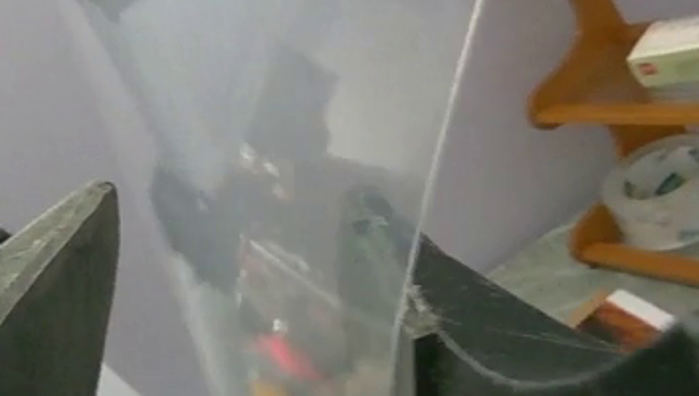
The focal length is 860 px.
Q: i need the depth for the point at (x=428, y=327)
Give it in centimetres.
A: ~8.7 centimetres
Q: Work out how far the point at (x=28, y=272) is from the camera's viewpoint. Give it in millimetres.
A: ~99 millimetres
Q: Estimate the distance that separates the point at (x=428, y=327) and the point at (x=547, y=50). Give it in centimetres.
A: ~86.7 centimetres
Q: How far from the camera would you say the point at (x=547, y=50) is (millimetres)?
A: ~914 millimetres
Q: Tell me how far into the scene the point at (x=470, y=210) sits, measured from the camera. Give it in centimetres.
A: ~95.9 centimetres
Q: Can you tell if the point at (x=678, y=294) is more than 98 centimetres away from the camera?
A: No
